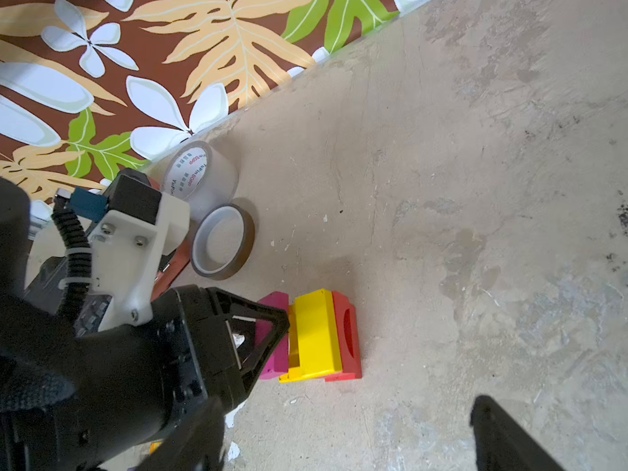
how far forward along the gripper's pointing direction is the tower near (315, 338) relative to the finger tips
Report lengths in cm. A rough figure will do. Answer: Around 11cm.
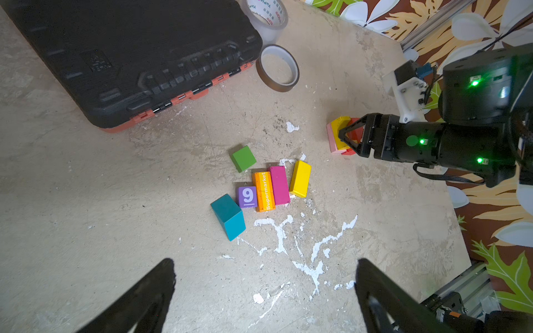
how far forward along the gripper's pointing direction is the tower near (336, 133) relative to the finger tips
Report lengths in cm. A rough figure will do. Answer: Around 31cm.
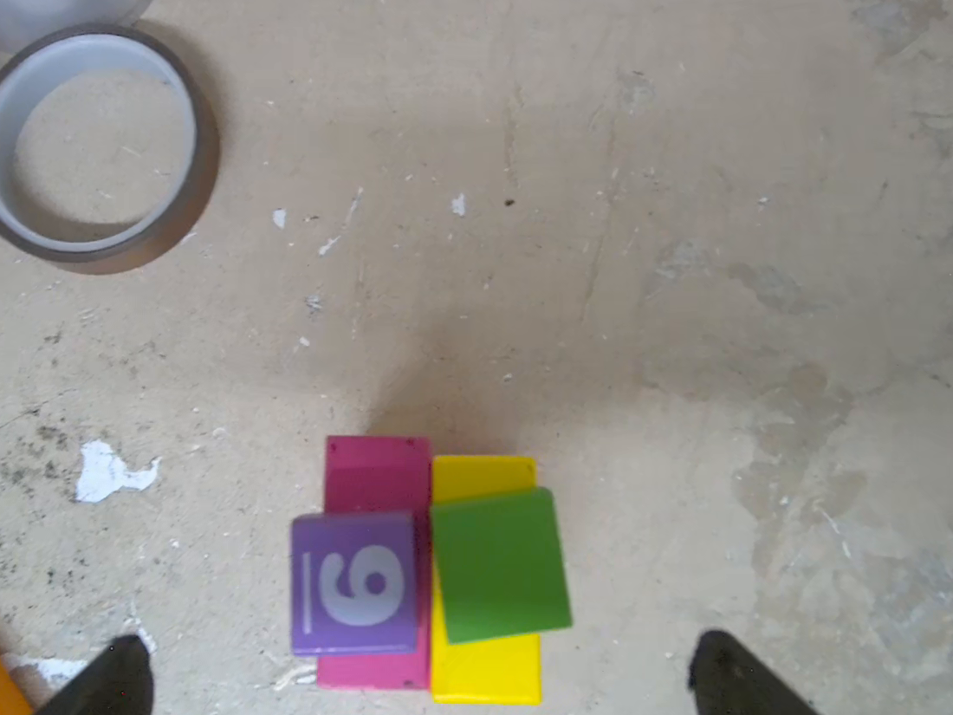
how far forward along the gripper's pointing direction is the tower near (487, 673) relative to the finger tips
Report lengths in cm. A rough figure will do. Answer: Around 4cm.
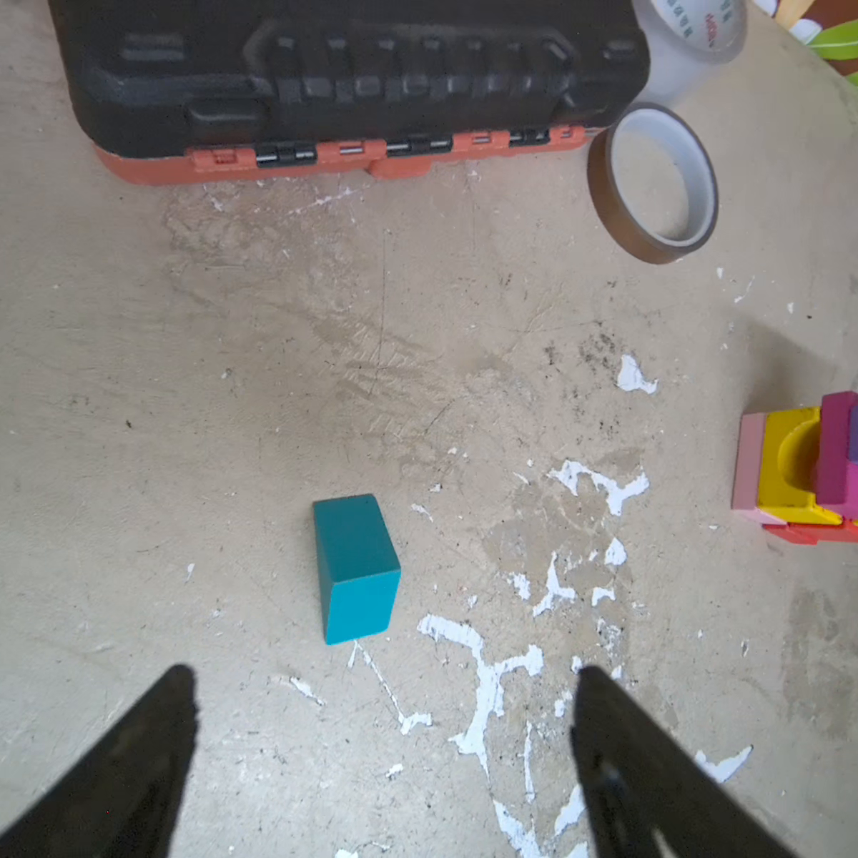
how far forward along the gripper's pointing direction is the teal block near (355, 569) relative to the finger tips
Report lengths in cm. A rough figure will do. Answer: Around 9cm.
